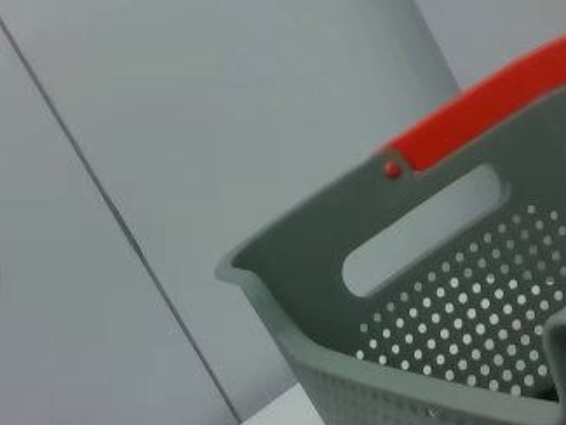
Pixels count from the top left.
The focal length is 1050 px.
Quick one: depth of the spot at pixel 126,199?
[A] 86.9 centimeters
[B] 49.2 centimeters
A

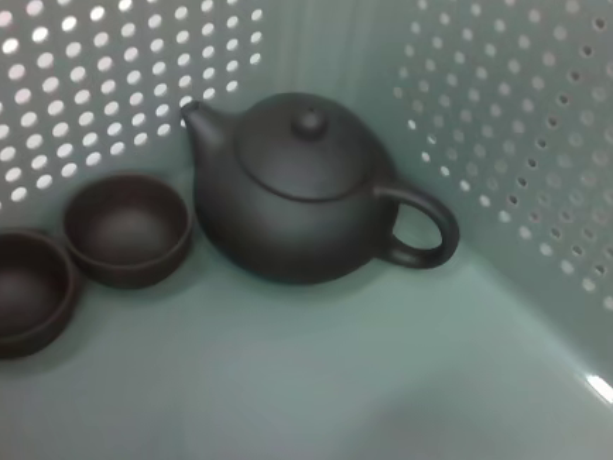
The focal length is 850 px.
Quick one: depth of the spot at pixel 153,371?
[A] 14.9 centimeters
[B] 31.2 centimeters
B

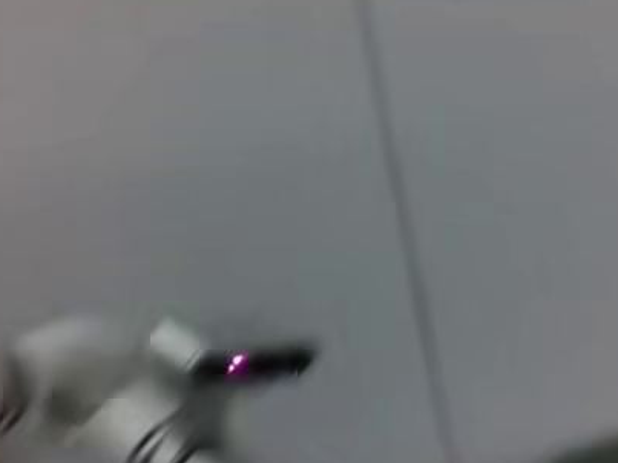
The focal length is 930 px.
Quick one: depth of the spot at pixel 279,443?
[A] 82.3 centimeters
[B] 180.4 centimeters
A

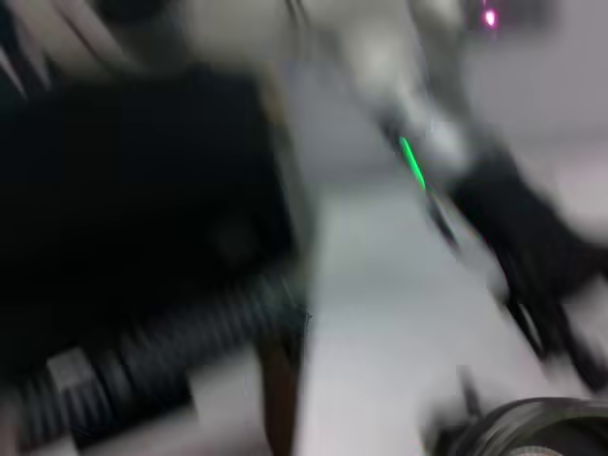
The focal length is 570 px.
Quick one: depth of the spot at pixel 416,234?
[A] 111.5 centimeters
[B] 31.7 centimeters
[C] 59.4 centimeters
C

